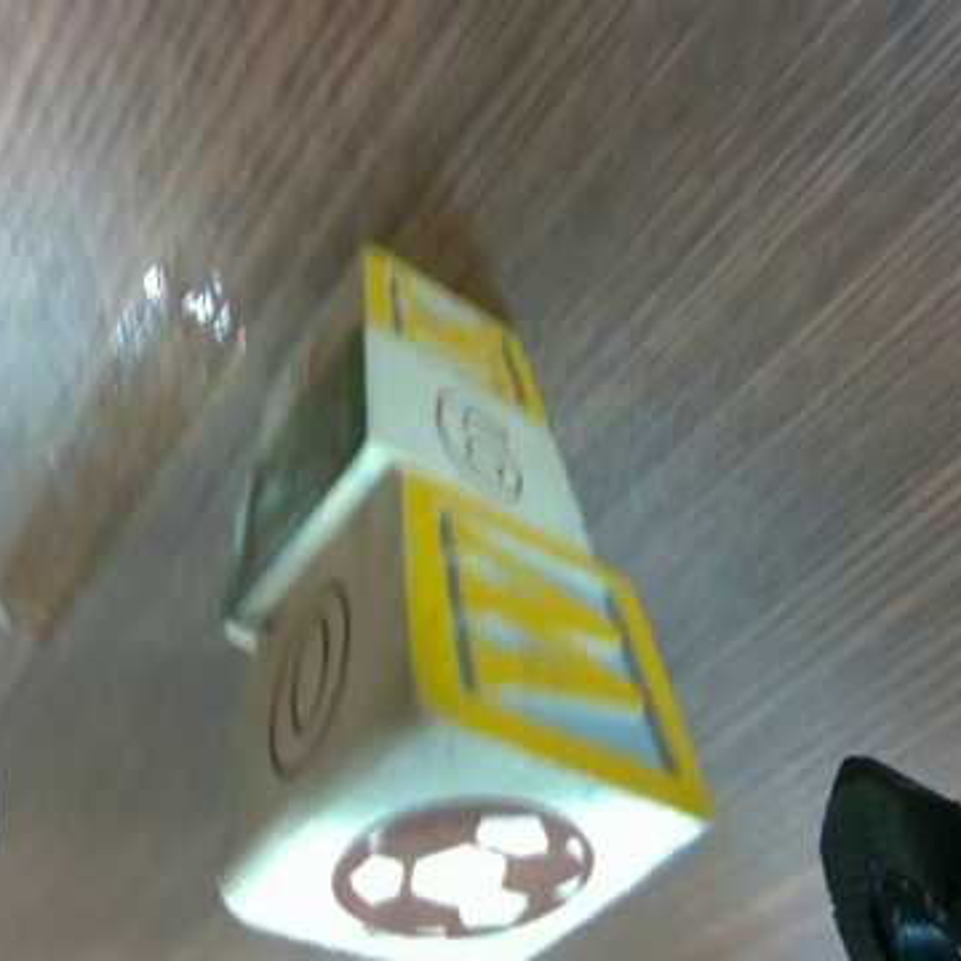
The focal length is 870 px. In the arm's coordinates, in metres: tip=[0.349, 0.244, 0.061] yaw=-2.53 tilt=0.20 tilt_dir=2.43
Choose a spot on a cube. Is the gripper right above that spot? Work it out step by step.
Cube: pixel (465, 796)
Spot straight below the gripper: (390, 437)
Gap right in the image ≈ 0.003 m
Gap up in the image ≈ 0.027 m (measured parallel to the ground, though from here the point appears below the landing spot)
Image right, in the arm's axes = (cos(yaw), sin(yaw)) = (cos(-2.53), sin(-2.53)) = (-0.819, -0.574)
Image up, in the arm's axes = (-sin(yaw), cos(yaw)) = (0.574, -0.819)
Move = gap right × image right + gap up × image up = 0.003 × (-0.819, -0.574) + 0.027 × (0.574, -0.819) = (0.013, -0.024) m
Goal = tip + move = (0.349, 0.244) + (0.013, -0.024) = (0.362, 0.220) m
Distance to move = √(0.013² + (-0.024)²) = 0.027 m
Lined up (within 0.02 m)? 0.027 ≥ 0.02, so no
